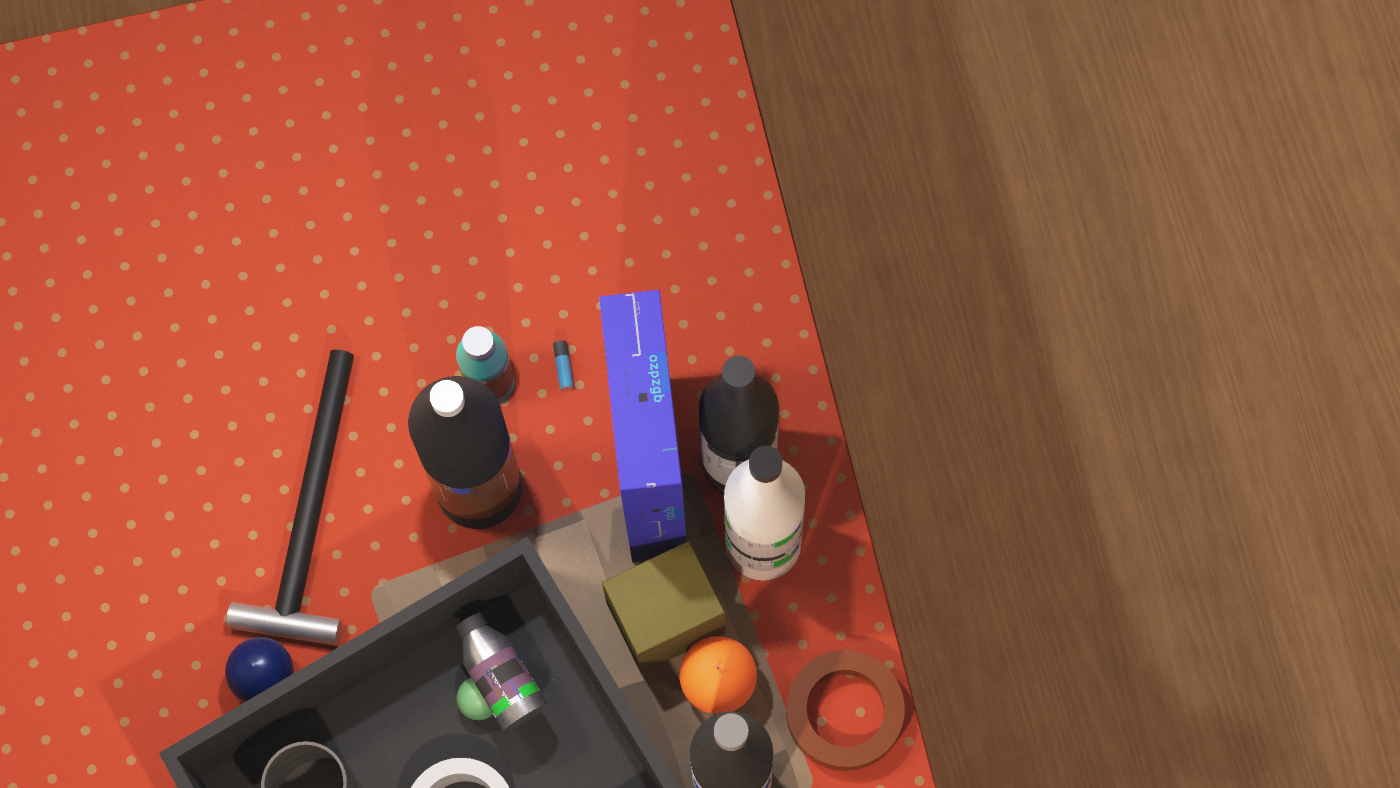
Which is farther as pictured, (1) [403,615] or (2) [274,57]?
(2) [274,57]

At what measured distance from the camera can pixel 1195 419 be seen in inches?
141.49

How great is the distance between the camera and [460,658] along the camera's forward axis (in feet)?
8.66

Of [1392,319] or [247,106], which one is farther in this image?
[1392,319]

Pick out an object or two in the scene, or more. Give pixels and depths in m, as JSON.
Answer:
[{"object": "hammer", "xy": [305, 527], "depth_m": 2.659}]

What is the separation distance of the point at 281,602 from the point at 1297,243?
1661mm

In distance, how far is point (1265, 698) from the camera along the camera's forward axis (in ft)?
11.42

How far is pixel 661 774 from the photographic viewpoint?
2485mm

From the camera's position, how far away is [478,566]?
2.55m

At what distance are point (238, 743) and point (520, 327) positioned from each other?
20.14 inches

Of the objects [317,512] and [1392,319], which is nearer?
[317,512]

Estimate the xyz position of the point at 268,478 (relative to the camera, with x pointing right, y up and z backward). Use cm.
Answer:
(-43.7, -8.6, -270.1)

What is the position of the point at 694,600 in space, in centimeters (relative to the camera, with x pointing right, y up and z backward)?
(-0.5, -19.8, -256.1)

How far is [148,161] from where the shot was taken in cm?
280.6

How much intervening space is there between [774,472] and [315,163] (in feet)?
2.31

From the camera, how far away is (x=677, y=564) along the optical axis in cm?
257.2

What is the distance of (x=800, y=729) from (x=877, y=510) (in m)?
1.00

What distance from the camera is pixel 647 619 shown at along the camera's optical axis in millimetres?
2556
